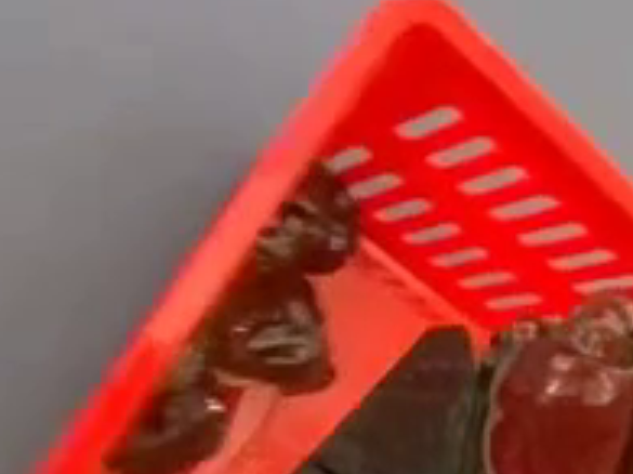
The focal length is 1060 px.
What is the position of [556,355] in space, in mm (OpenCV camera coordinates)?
(23, 11, 97)

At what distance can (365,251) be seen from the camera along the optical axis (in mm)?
195

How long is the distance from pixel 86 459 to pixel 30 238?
6.1 cm

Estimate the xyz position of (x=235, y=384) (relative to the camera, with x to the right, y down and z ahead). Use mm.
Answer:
(-13, 24, 180)

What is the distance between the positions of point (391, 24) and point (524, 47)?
88 millimetres

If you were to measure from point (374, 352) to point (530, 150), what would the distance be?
5.9 cm

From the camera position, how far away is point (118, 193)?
7.12 inches

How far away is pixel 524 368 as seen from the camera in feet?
0.320

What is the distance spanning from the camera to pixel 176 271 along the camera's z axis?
18.5 cm

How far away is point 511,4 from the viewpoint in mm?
215

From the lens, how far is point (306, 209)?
0.573ft

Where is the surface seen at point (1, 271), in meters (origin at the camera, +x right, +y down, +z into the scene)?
(-0.048, 0.005, 0.173)

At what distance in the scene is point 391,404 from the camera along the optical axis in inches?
3.36

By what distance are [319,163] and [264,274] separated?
21mm

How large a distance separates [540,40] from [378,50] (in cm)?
9.4

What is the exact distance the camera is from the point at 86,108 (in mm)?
179

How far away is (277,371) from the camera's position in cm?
18.3
